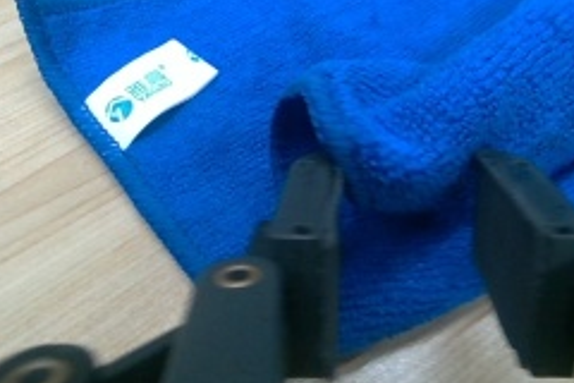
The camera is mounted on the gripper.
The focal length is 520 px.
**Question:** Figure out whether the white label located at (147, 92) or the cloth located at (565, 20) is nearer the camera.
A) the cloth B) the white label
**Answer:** A

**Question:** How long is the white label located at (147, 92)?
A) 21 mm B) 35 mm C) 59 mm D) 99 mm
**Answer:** B

